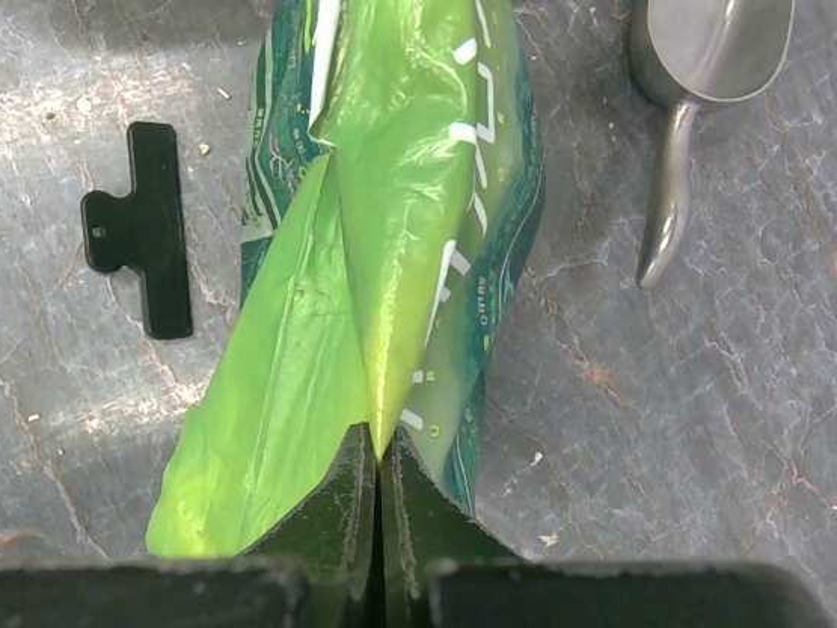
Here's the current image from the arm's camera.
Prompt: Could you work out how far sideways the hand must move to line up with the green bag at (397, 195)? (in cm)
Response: right: 0.4

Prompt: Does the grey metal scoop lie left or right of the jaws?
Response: right

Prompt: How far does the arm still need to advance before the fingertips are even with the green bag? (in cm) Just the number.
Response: 3.9

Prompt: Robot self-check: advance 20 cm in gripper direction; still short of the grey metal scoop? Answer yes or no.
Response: Yes.

